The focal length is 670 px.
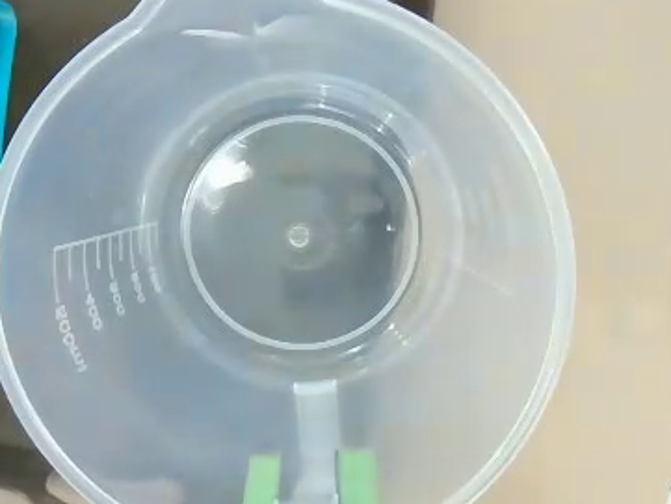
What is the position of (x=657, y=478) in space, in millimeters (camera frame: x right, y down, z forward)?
(221, 146, 403)

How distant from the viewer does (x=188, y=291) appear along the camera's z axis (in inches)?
6.98

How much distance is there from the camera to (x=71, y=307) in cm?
12.2

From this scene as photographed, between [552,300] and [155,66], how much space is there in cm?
7.6

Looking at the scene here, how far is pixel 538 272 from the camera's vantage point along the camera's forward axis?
10.8 centimetres

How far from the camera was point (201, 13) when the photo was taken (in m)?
0.10

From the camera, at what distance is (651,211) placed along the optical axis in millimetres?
383

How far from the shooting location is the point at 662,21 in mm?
369

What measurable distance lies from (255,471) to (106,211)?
0.06 m

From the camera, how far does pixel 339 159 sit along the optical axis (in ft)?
0.57

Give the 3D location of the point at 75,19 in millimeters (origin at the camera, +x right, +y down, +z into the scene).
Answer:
(-144, -135, 349)

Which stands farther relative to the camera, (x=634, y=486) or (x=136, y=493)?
(x=634, y=486)

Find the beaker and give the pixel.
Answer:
(277, 240)

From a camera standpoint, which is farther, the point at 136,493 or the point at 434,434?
the point at 434,434

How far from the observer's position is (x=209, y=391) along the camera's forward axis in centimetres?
15.6

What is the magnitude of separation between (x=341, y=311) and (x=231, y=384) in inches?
1.58

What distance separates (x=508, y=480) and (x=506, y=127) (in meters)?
0.35

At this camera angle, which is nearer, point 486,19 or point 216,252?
point 216,252
